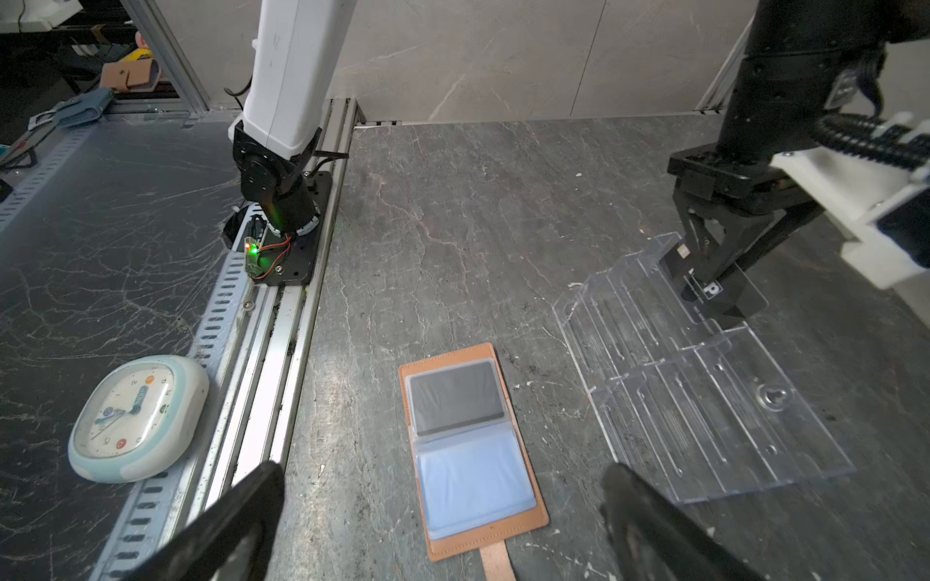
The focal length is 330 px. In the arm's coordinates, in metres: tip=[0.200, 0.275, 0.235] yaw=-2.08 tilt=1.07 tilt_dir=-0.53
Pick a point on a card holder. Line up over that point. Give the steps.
Card holder: pixel (483, 531)
Going straight down, the gripper lands at: (436, 510)
Gap right in the image ≈ 0.039 m
Gap up in the image ≈ -0.015 m
Image right, in the arm's axes = (cos(yaw), sin(yaw)) = (cos(-2.08), sin(-2.08)) = (-0.487, -0.873)
Image up, in the arm's axes = (-sin(yaw), cos(yaw)) = (0.873, -0.487)
Move = gap right × image right + gap up × image up = 0.039 × (-0.487, -0.873) + (-0.015) × (0.873, -0.487) = (-0.032, -0.027) m
Target = tip + move = (0.200, 0.275) + (-0.032, -0.027) = (0.168, 0.248) m
Distance to move = √((-0.032)² + (-0.027)²) = 0.042 m
Lined up already (within 0.02 m)? 0.042 ≥ 0.02, so no
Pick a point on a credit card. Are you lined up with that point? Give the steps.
Credit card: pixel (712, 291)
Going straight down, the gripper lands at: (436, 510)
Gap right in the image ≈ 0.239 m
Gap up in the image ≈ 0.145 m
Image right, in the arm's axes = (cos(yaw), sin(yaw)) = (cos(-2.08), sin(-2.08)) = (-0.487, -0.873)
Image up, in the arm's axes = (-sin(yaw), cos(yaw)) = (0.873, -0.487)
Move = gap right × image right + gap up × image up = 0.239 × (-0.487, -0.873) + 0.145 × (0.873, -0.487) = (0.010, -0.279) m
Target = tip + move = (0.200, 0.275) + (0.010, -0.279) = (0.210, -0.004) m
Distance to move = √(0.010² + (-0.279)²) = 0.279 m
Lined up (within 0.02 m)? 0.279 ≥ 0.02, so no
